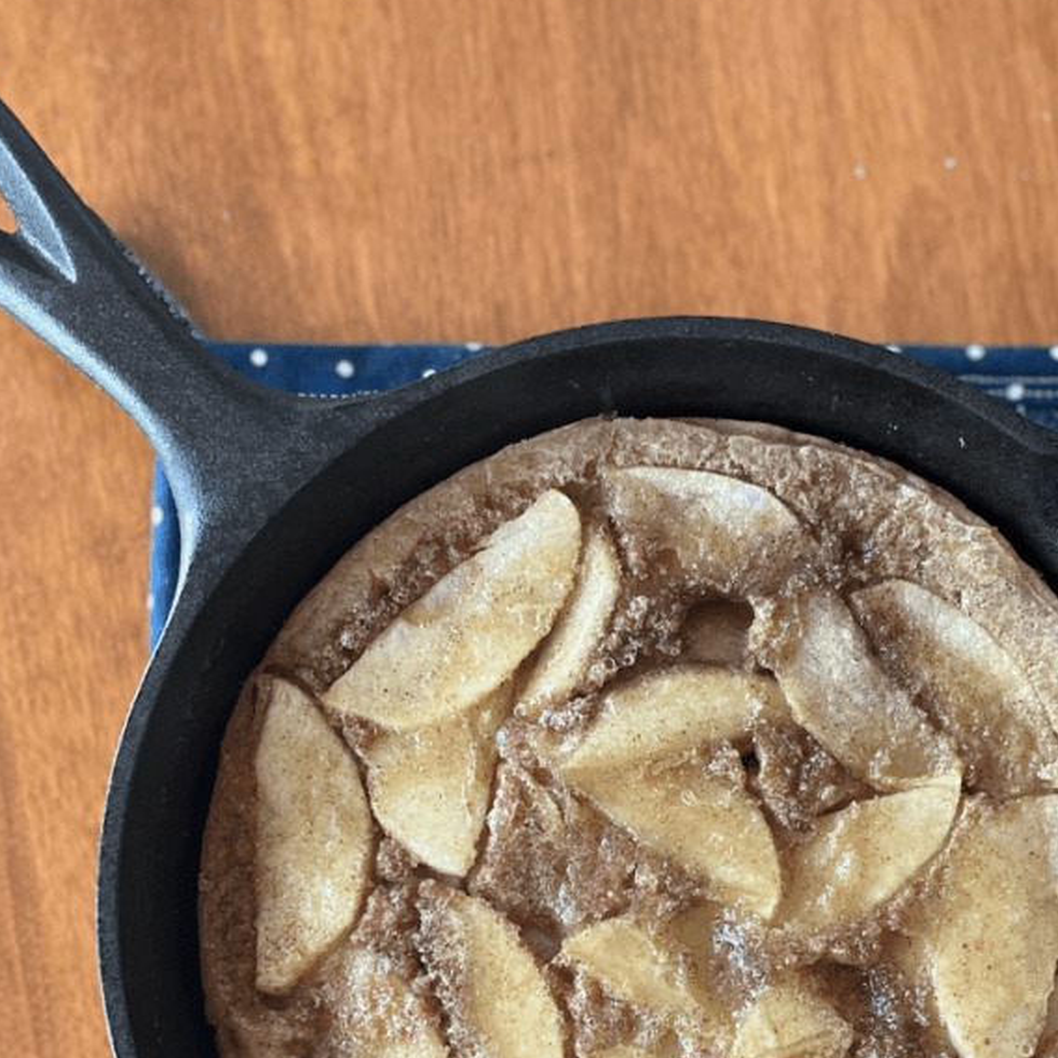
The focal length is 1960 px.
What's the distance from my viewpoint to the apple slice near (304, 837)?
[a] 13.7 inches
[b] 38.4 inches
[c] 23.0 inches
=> a
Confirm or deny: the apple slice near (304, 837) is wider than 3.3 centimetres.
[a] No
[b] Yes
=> a
